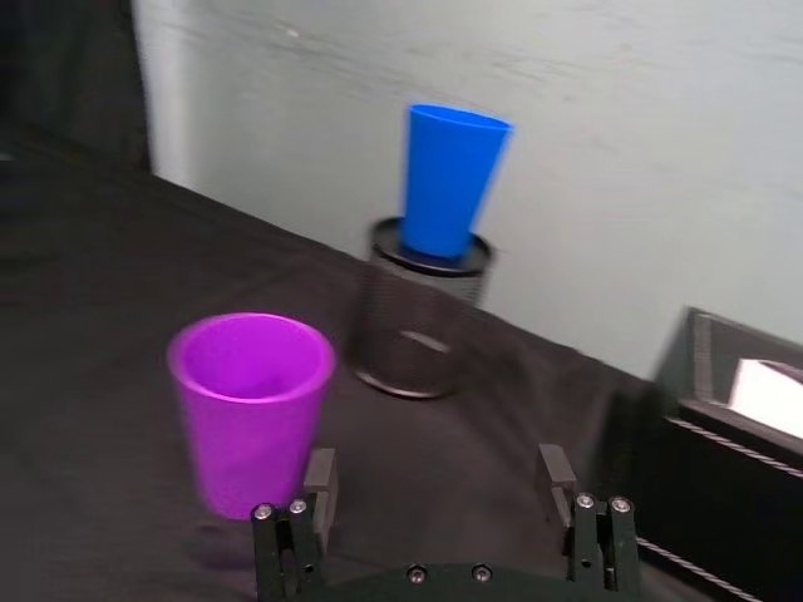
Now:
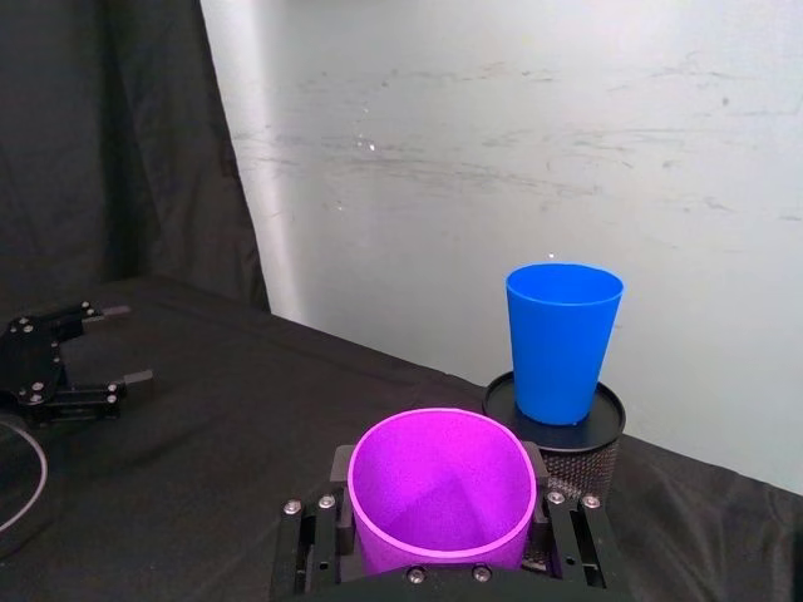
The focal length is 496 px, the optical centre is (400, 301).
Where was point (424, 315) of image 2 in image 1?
[322, 222]
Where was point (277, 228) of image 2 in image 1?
[176, 108]
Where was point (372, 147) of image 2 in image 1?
[291, 32]
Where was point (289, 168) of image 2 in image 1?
[198, 42]
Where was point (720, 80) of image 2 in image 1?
[626, 25]
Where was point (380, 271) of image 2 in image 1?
[283, 170]
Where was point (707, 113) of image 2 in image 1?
[610, 55]
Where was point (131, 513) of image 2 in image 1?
out of view
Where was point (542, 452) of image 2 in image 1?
[419, 270]
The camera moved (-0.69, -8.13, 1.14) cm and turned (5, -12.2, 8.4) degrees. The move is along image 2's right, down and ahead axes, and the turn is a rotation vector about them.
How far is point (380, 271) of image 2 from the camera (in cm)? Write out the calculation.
Match in image 1: (283, 170)
Lens distortion: small
With the camera's turn undone = (283, 170) rotated by (-5, 12.2, -8.4) degrees = (378, 228)
Parallax in y = 228 - 271 = -43 px
Pixels from centre = 228 - 301 = -73 px
Depth = (focal length × move down - pixels from centre × move ahead) / parallax = (496 × (-8.13) - (-73) × 1.14) / (-43) = (-4032.48 - (-83.22)) / (-43) = -3949.26 / (-43) = 91.8 cm
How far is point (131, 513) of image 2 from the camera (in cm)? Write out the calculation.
Match in image 1: out of view, so can't triangulate
Estimated depth ≈ 35.9 cm
